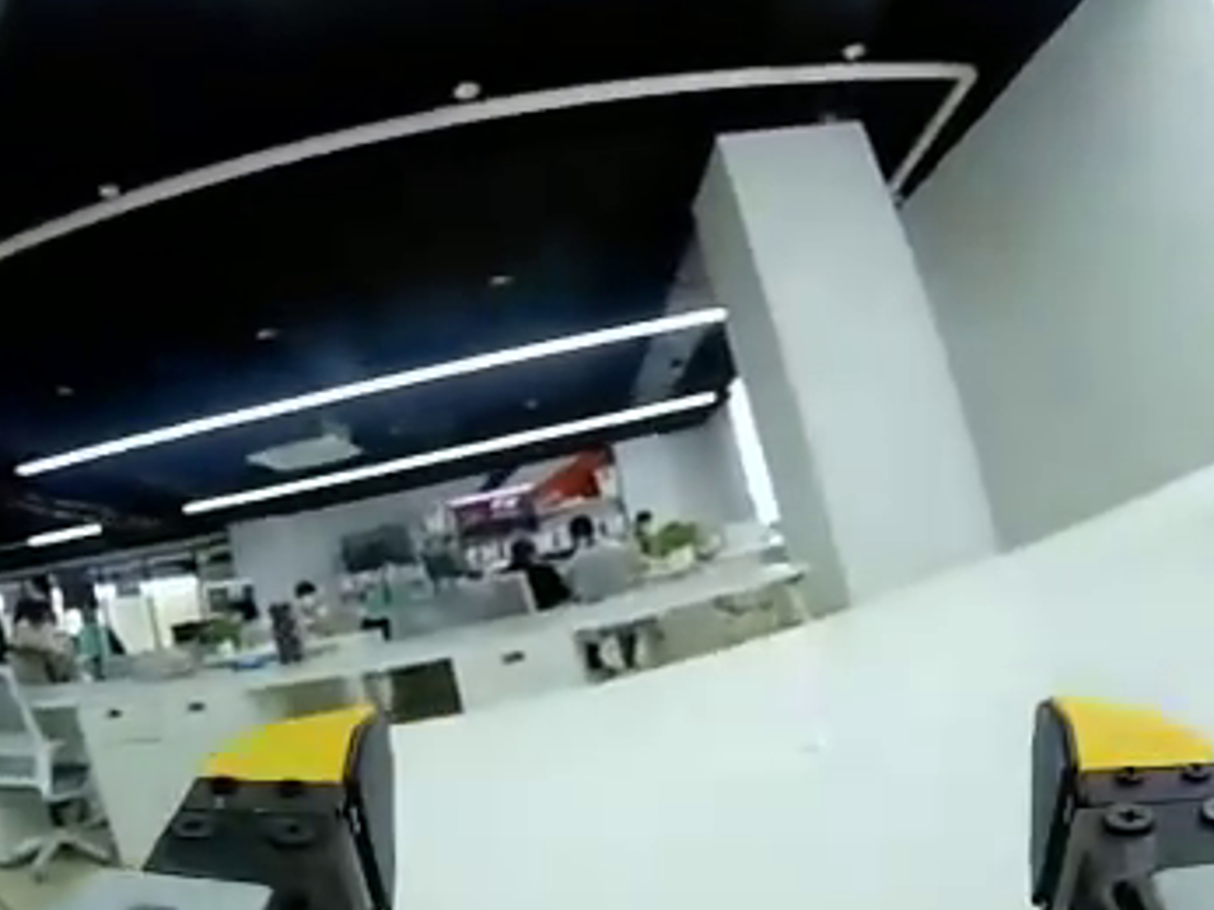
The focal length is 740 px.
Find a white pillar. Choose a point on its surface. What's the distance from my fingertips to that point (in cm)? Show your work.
Where the fingertips would meet: pixel (676, 654), depth ≈ 12.4 cm
White pillar: pixel (834, 330), depth ≈ 322.6 cm
Forward = object depth - fingertip depth = 322.6 - 12.4 = 310.2 cm
Right of the fingertips ≈ 63.3 cm
Down from the fingertips ≈ -21.8 cm
Straight-line distance = √(forward² + right² + down²) = √(310.2² + 63.3² + (-21.8)²) = 317.3 cm
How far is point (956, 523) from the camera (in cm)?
305.1
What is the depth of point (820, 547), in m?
3.070
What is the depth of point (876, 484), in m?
3.044
